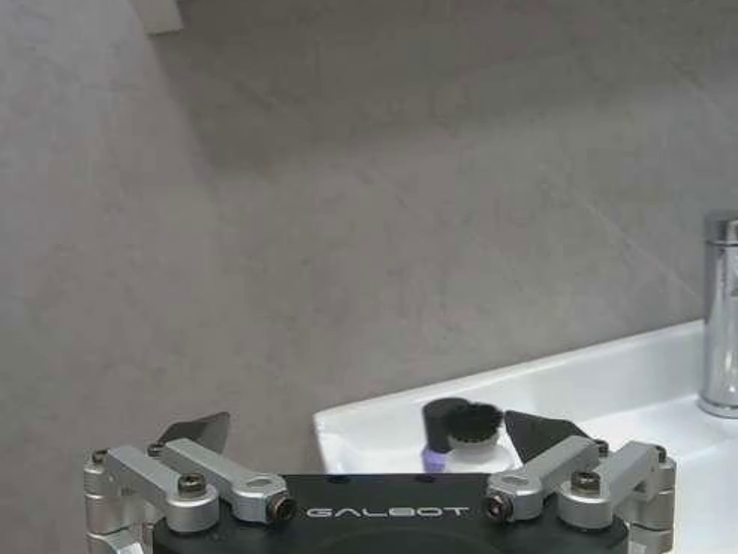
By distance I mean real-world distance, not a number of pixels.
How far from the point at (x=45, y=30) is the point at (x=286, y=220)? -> 10.0 inches
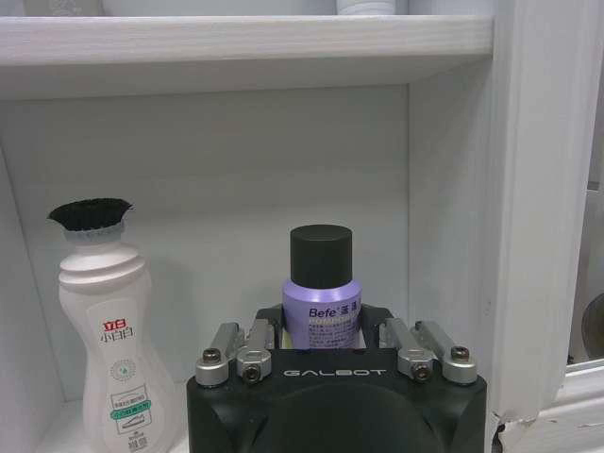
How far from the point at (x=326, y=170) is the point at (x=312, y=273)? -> 4.1 inches
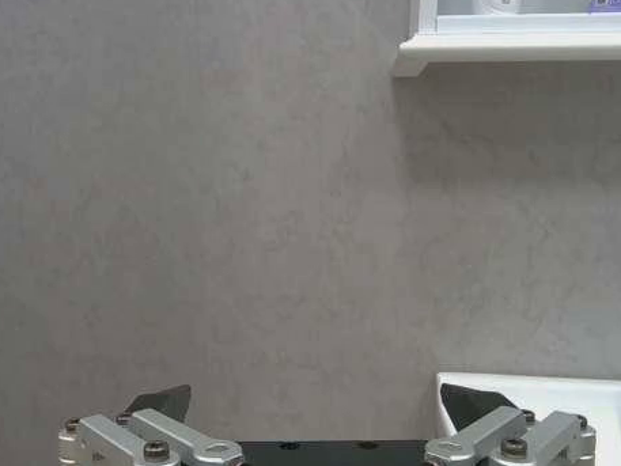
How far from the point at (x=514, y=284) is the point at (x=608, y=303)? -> 4.5 inches
